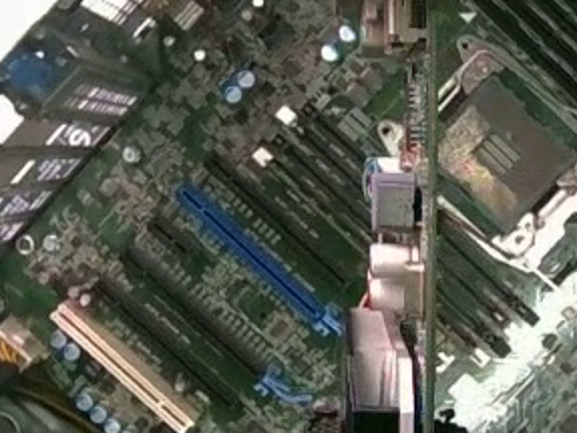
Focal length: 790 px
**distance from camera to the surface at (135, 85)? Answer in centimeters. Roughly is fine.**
Approximately 36 centimeters.

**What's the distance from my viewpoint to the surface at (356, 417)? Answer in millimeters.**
133 millimeters.

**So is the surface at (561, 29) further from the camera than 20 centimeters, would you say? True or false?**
True

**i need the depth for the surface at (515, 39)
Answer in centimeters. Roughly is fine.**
Close to 37 centimeters.

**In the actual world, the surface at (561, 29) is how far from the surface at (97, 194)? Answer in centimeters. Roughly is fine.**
Roughly 24 centimeters in a straight line.

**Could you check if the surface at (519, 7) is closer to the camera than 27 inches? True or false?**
True

